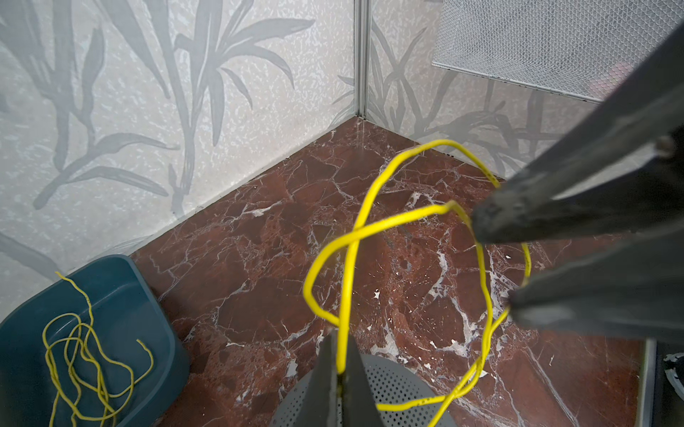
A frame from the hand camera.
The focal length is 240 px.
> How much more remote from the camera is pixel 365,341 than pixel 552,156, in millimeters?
about 283 millimeters
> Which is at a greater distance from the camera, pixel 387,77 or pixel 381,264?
pixel 387,77
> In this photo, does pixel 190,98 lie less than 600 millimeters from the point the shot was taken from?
yes
